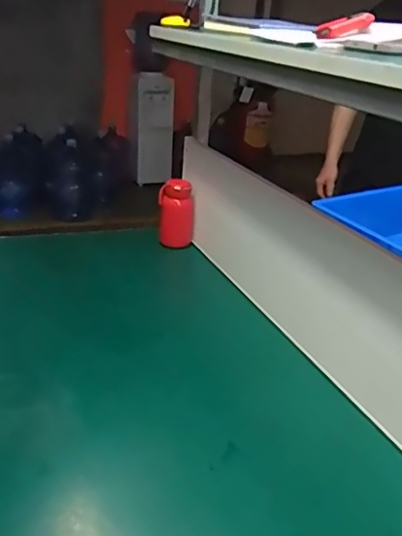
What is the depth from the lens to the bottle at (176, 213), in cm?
123.5
